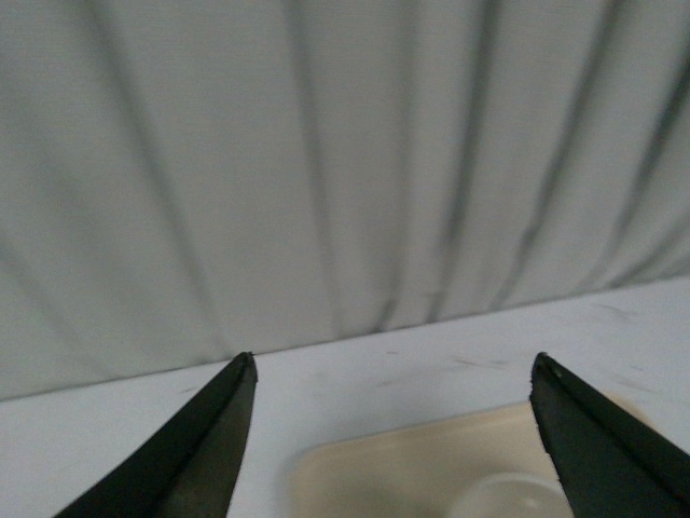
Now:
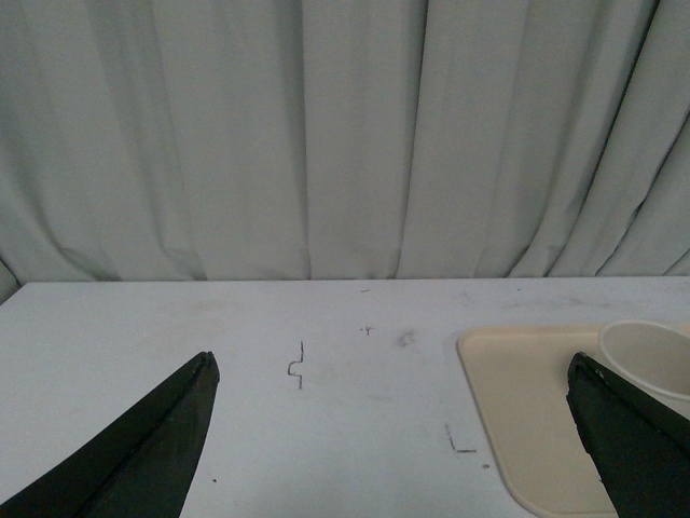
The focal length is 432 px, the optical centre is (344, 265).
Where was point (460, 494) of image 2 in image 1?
out of view
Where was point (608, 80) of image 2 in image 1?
[447, 79]
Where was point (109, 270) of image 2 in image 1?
out of view
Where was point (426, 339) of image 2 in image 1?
[250, 475]
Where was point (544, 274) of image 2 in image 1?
[427, 320]
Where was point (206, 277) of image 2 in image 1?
out of view
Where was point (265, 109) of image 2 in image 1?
out of view
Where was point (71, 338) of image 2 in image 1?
out of view
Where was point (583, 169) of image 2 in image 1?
[443, 202]
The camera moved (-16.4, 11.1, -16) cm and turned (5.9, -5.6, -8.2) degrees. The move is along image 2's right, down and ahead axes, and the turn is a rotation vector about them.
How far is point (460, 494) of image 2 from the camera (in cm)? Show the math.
Same point in image 1: out of view, so can't triangulate
Depth: about 33.5 cm
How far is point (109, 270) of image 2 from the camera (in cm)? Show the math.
Same point in image 1: out of view, so can't triangulate
Depth: about 59.1 cm
